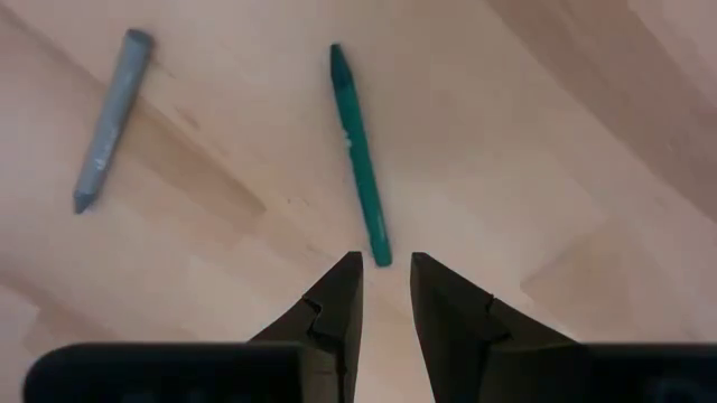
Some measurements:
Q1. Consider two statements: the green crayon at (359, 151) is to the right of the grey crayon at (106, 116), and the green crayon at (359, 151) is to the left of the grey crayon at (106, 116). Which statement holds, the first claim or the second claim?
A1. the first claim

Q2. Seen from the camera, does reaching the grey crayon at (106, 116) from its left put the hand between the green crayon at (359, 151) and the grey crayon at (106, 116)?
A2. no

